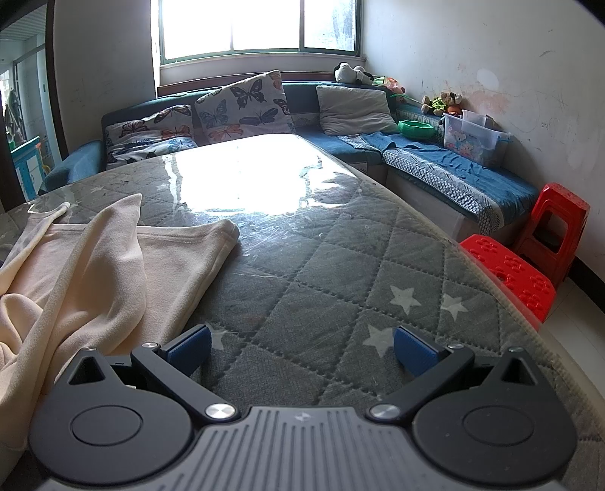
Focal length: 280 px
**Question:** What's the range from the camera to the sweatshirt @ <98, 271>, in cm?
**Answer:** 13.7 cm

